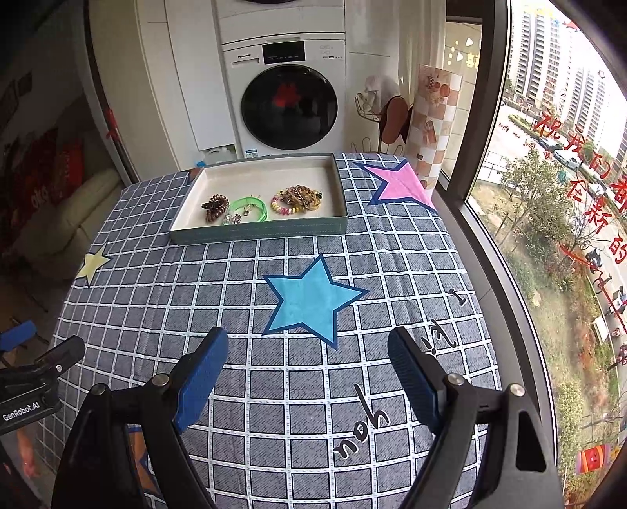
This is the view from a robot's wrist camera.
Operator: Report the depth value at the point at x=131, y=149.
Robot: I'd estimate 32.8in.
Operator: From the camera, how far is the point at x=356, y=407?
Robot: Approximately 8.7in.
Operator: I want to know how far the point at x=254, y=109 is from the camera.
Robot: About 40.5in.
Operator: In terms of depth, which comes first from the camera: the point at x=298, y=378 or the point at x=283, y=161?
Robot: It's the point at x=298, y=378.
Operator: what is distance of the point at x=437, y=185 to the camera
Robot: Maybe 43.2in.
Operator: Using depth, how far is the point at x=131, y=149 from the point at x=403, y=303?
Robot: Estimated: 50.4in.
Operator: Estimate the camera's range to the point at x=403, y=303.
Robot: 11.4in, roughly.
